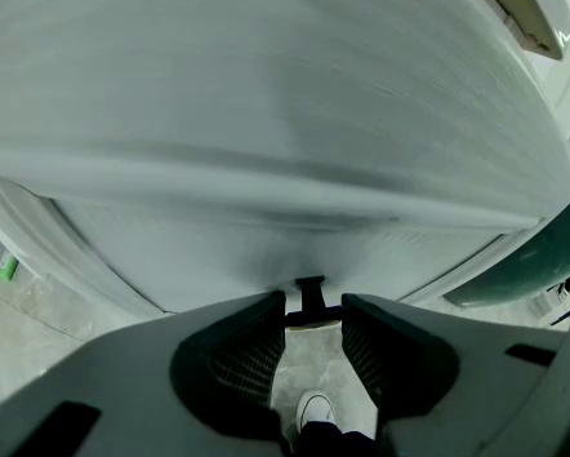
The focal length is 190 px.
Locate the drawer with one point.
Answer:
[258,92]

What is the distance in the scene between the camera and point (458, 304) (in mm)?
680

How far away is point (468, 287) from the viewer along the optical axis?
558 millimetres

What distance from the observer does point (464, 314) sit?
27.20 inches

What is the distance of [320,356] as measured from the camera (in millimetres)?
520

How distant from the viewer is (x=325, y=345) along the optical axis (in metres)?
0.540

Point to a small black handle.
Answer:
(311, 293)

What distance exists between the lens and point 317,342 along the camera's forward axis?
542 mm
